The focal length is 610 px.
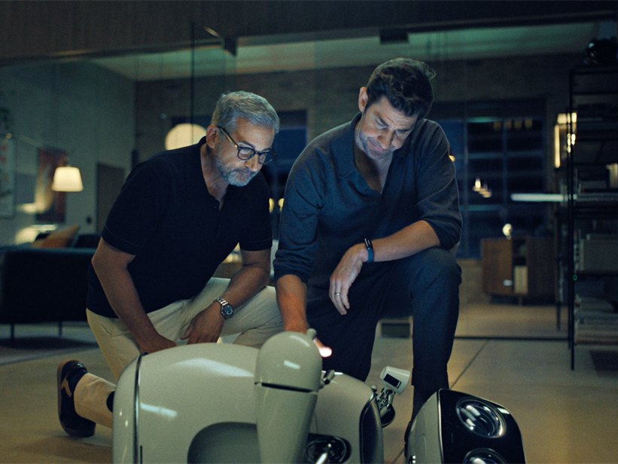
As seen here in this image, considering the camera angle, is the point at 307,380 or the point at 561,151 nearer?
the point at 307,380

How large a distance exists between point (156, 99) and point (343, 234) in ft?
27.8

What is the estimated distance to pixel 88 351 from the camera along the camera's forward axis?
336cm

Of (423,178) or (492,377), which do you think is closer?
(423,178)

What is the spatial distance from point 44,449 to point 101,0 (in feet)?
13.8

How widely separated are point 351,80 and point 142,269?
363 cm

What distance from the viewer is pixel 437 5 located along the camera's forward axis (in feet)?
13.8

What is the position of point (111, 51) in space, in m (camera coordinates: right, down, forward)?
(-1.58, -1.45, 4.86)

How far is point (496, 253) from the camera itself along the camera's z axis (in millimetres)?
7612

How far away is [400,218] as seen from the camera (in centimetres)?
156

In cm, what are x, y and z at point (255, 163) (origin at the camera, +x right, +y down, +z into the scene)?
(-13, -17, 147)

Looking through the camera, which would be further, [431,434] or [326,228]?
[326,228]

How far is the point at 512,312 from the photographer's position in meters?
6.51

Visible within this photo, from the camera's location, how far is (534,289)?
7.33m

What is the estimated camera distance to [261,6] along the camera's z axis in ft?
14.9

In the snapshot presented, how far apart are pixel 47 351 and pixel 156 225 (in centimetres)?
229

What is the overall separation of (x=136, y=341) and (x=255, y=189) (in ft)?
1.64

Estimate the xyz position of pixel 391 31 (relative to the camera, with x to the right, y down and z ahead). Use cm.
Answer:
(60, -144, 435)

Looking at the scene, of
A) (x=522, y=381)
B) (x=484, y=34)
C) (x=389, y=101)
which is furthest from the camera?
(x=484, y=34)

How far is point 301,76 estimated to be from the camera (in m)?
9.11

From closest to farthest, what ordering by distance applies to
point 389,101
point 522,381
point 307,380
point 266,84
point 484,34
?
point 307,380
point 389,101
point 522,381
point 484,34
point 266,84

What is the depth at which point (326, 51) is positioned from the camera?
6.37m

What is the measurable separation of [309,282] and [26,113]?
685 cm
